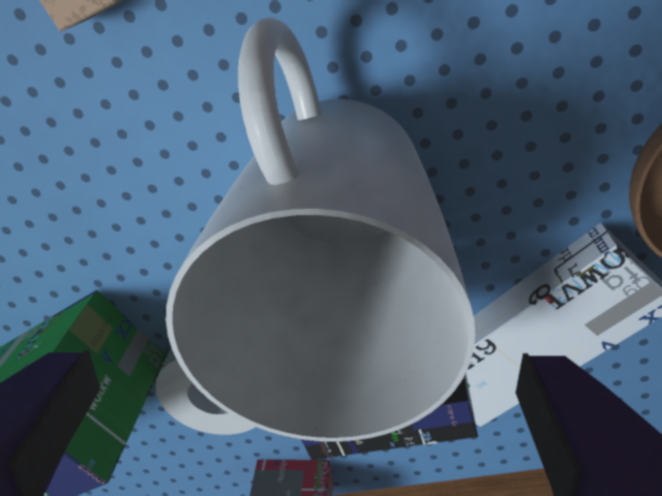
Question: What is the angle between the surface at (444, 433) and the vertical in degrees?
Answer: 90

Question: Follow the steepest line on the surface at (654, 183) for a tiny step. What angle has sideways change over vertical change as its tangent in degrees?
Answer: 90

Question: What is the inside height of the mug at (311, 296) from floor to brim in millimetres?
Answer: 114

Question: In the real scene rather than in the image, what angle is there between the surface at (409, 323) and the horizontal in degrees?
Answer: 86

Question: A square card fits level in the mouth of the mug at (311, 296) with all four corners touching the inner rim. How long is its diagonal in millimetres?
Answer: 90

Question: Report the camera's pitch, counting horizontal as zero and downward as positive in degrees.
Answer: 57

